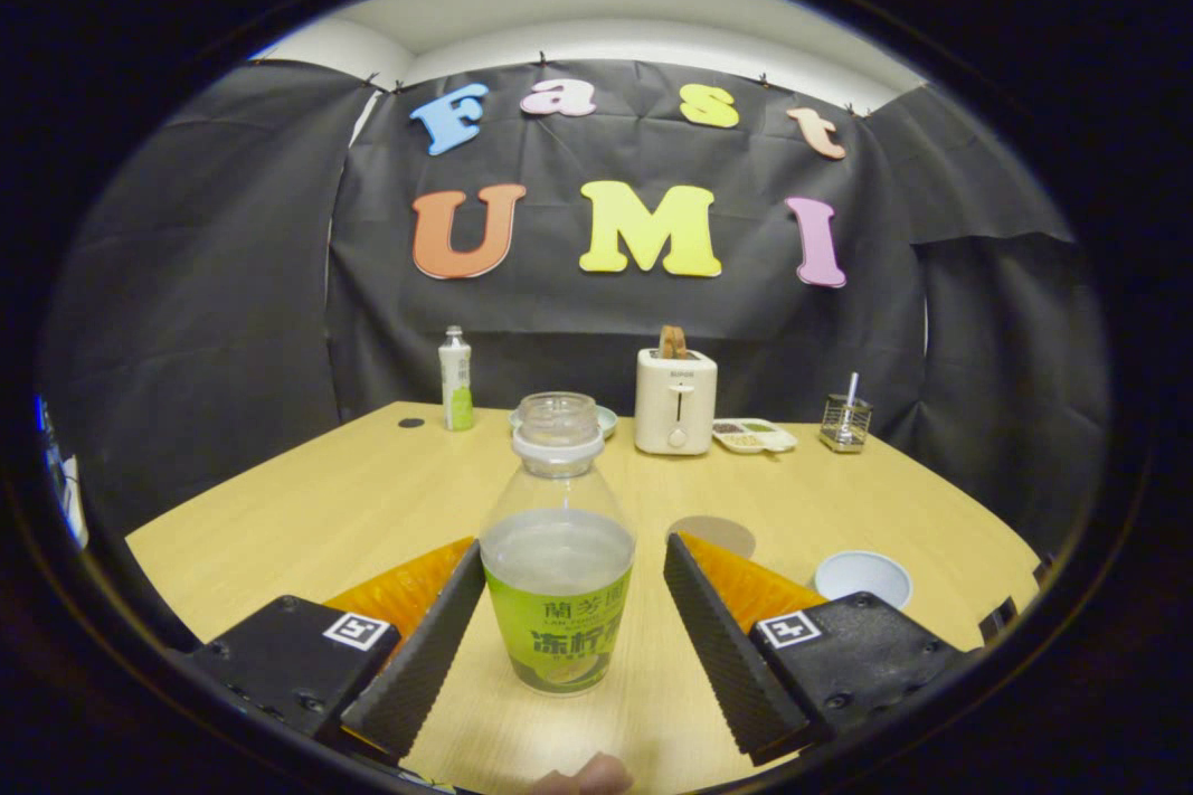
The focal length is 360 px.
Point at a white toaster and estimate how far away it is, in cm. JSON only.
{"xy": [675, 394], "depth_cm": 51.3}
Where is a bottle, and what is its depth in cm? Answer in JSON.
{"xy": [556, 541], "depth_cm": 11.0}
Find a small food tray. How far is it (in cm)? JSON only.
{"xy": [750, 435], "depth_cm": 59.8}
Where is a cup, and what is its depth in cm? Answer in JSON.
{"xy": [844, 418], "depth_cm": 52.9}
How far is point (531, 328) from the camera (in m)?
0.81
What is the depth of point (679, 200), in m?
0.76
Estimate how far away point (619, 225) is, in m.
0.78
